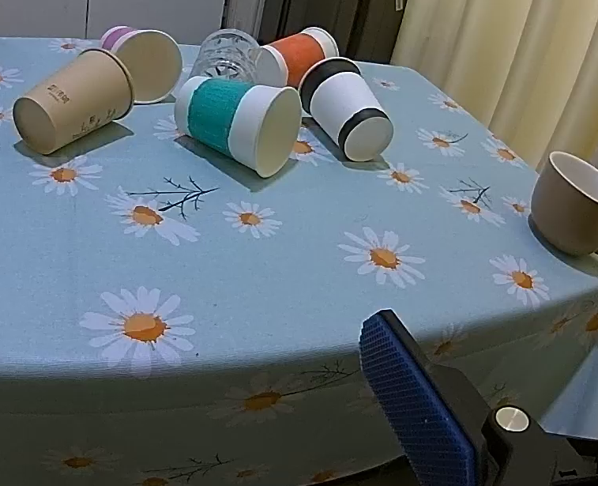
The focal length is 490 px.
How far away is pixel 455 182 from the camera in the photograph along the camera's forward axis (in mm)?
496

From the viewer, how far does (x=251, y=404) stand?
0.942 feet

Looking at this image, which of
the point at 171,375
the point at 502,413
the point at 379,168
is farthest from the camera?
the point at 379,168

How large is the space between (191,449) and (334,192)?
0.235 metres

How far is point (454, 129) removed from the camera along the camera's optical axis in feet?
2.013

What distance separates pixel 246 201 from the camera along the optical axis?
371mm

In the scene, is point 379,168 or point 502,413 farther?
point 379,168

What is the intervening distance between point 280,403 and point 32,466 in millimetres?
168

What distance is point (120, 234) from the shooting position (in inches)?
11.94

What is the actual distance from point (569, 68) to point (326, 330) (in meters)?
0.984

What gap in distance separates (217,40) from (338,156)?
171mm

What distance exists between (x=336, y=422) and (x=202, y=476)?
111 mm

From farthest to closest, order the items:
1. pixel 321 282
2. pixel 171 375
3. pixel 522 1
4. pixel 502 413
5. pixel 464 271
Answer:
pixel 522 1 > pixel 464 271 > pixel 321 282 > pixel 171 375 > pixel 502 413

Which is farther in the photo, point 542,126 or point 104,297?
point 542,126

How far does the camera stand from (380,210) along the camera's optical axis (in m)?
0.412

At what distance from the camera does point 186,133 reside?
411 mm

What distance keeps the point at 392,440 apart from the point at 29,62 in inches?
22.08

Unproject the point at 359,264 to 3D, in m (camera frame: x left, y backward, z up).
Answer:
(-0.044, -0.350, -0.016)

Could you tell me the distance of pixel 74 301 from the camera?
0.821ft

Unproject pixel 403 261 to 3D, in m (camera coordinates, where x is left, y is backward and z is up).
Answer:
(-0.080, -0.366, -0.015)

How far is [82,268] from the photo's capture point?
0.271 meters

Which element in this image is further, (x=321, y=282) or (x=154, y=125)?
(x=154, y=125)

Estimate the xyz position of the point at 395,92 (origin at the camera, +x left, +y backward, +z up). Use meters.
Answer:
(-0.145, -0.670, 0.209)
